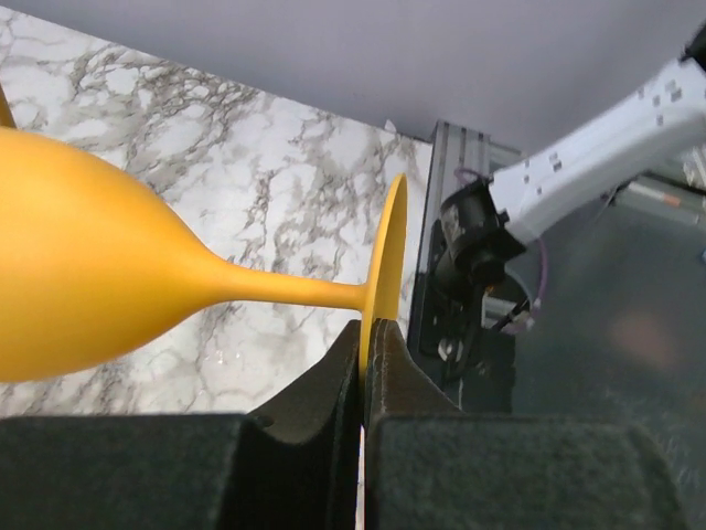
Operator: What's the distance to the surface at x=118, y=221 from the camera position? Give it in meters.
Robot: 0.140
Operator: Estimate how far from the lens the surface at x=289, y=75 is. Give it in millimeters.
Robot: 739
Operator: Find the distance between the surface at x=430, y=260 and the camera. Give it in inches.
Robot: 23.4
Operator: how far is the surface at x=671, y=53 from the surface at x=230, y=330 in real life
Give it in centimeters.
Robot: 65.3
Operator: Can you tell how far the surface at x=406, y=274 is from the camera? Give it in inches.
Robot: 22.8
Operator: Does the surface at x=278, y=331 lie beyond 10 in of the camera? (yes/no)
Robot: yes
